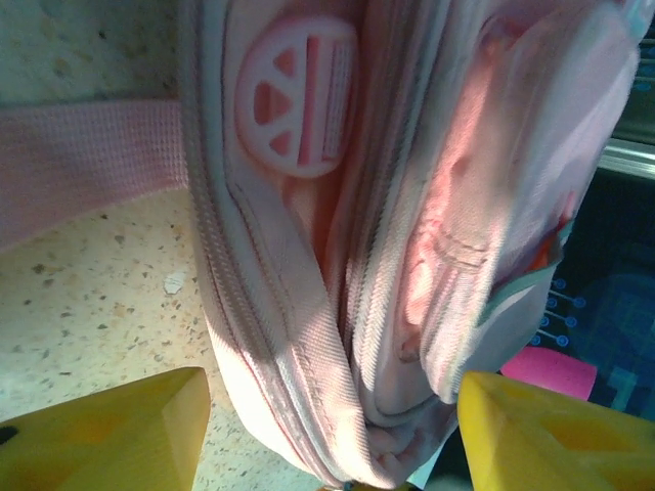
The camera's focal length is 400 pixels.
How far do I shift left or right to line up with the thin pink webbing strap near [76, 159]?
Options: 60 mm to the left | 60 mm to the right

60 mm to the left

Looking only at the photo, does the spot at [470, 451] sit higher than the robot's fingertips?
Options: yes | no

no

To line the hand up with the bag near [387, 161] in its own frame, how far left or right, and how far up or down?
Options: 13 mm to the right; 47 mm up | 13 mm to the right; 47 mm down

13 mm to the right; 47 mm up

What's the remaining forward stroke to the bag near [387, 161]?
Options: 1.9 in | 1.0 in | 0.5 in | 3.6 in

1.0 in

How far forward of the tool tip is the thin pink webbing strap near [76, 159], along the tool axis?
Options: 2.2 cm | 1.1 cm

2.2 cm

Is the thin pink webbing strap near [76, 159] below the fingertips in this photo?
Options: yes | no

no

